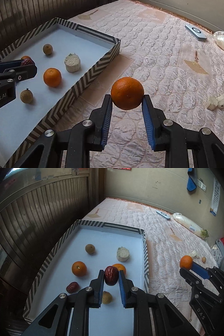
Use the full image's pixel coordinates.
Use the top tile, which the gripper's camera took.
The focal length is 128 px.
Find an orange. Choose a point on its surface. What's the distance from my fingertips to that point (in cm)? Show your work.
Where the fingertips would meet: at (125, 101), depth ~ 12.9 cm
Orange: at (127, 92), depth ~ 10.8 cm
Ahead = object depth - fingertip depth = 10.8 - 12.9 = -2.1 cm
Right of the fingertips ~ 0.1 cm
Down from the fingertips ~ -1.4 cm
Total distance = sqrt(ahead**2 + right**2 + down**2) = sqrt((-2.1)**2 + 0.1**2 + (-1.4)**2) = 2.5 cm
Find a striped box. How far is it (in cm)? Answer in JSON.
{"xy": [95, 75], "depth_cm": 22.0}
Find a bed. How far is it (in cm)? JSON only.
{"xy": [165, 64], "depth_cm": 28.5}
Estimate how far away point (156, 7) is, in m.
0.593
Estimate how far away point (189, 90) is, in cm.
23.9
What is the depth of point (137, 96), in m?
0.110
